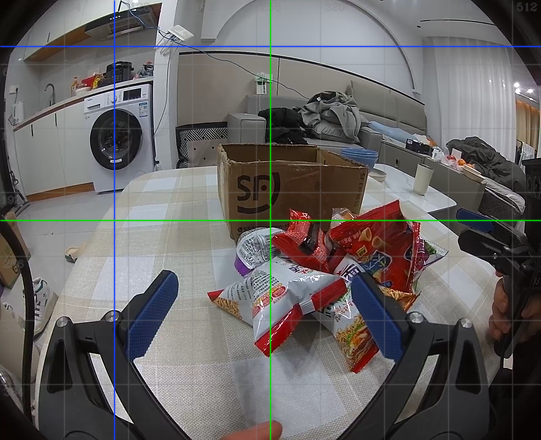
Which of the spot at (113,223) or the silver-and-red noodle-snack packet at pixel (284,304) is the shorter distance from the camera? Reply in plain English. Out of the spot at (113,223) and the silver-and-red noodle-snack packet at pixel (284,304), closest to the camera is the silver-and-red noodle-snack packet at pixel (284,304).
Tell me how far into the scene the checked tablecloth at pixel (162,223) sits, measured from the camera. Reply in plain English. In this image, the depth of the checked tablecloth at pixel (162,223) is roughly 37.0 cm.
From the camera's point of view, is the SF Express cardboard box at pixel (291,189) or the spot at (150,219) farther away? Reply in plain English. In terms of distance to the camera, between the spot at (150,219) and the SF Express cardboard box at pixel (291,189) the larger belongs to the spot at (150,219).
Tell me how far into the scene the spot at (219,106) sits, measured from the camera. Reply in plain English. The camera is separated from the spot at (219,106) by 210.3 cm.
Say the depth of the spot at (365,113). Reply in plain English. The distance from the camera to the spot at (365,113) is 247.1 cm.
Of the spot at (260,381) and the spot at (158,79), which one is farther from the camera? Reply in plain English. Out of the spot at (158,79) and the spot at (260,381), the one further from the camera is the spot at (158,79).
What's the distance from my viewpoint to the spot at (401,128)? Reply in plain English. The spot at (401,128) is at a depth of 279.2 cm.
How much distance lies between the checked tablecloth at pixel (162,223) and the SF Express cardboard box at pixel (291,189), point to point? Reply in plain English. Straight-line distance, the checked tablecloth at pixel (162,223) to the SF Express cardboard box at pixel (291,189): 25.3 cm.
